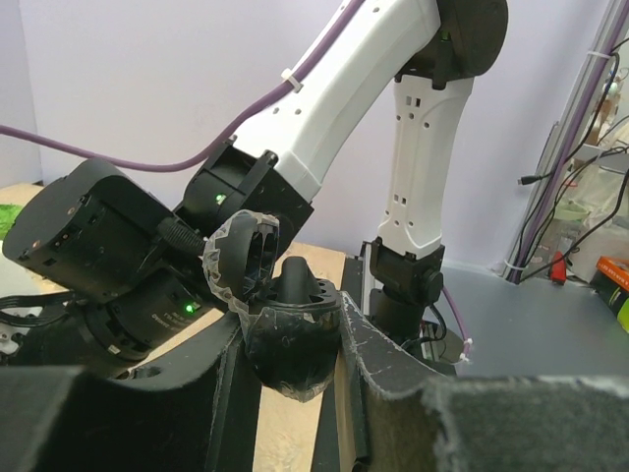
The surface at <229, 200> sits 24.3 cm from the camera.
Taking depth into account, the surface at <200, 422> and the surface at <69, 77> are 90.9 cm apart.
From the viewpoint of this photo, the surface at <69, 77> is 75.4 cm away.
Between the surface at <372, 398> and the surface at <537, 40>, the greater distance from the camera belongs to the surface at <537, 40>.
The estimated depth of the surface at <446, 71> from the camera is 32.6 cm.
Out of the surface at <200, 422> and the surface at <544, 96>, the one further from the camera is the surface at <544, 96>.
